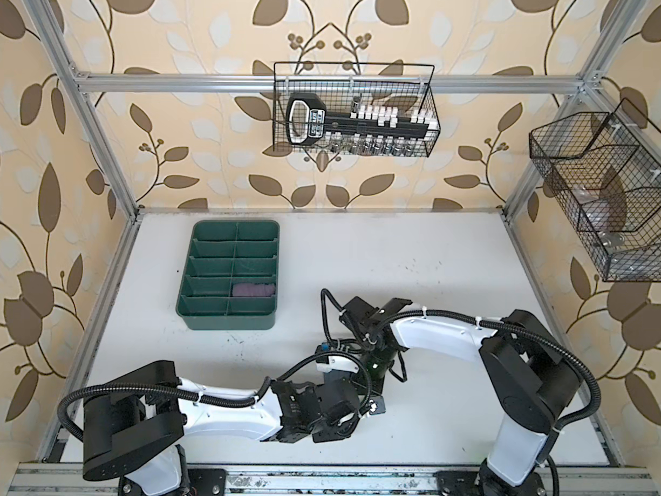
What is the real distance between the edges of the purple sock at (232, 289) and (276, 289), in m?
0.110
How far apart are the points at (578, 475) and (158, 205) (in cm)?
124.9
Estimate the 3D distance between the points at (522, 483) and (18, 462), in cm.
92.0
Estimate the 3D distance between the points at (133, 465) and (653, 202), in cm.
94.2
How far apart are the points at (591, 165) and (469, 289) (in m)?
0.391
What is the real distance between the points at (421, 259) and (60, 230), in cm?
91.1
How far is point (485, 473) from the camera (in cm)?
66.4
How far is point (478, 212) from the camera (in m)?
1.227
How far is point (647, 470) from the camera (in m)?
0.777
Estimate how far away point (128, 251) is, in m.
1.149
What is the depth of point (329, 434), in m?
0.733
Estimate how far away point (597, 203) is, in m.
0.704
